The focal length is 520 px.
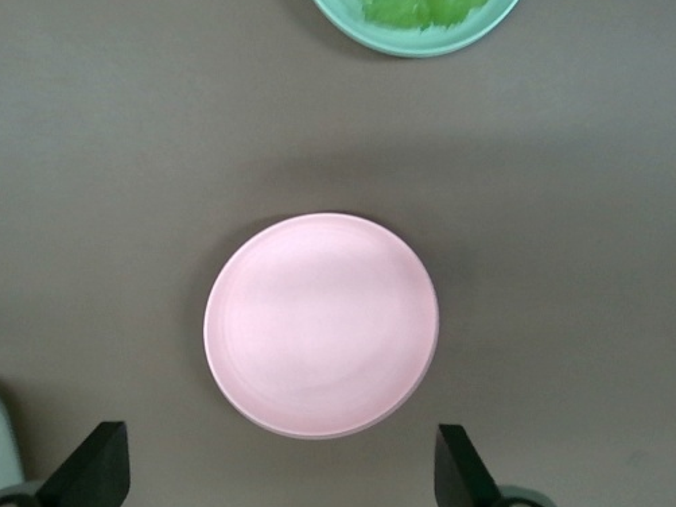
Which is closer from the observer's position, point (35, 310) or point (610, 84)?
point (35, 310)

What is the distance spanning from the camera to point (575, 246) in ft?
1.610

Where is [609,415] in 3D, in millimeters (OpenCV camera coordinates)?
(276, 166, 540)

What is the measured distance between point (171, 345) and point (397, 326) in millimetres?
200

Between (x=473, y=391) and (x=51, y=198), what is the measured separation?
41.1cm

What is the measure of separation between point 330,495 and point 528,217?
1.057 feet

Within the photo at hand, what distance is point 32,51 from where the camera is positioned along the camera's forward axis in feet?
1.233

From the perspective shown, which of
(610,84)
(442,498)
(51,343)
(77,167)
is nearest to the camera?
(442,498)

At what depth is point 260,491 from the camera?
48.9 centimetres

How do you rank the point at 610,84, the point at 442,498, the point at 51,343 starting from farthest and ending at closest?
the point at 610,84, the point at 51,343, the point at 442,498

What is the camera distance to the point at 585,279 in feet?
1.640

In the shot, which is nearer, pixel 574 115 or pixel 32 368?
pixel 32 368

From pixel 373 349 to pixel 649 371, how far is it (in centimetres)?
29.0

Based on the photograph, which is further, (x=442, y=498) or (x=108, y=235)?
(x=108, y=235)

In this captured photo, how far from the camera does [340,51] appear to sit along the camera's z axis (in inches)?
16.37

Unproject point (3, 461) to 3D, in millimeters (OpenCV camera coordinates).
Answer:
(-272, 169, 407)

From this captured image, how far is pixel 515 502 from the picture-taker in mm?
111

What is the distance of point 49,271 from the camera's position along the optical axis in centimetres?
41.2

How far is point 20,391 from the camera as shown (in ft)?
1.407

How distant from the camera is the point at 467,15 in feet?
1.355

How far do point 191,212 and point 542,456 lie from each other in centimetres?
42.2

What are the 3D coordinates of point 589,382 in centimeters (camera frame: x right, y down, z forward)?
(24.9, 12.8, 52.6)

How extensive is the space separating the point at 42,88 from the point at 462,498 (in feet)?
1.330
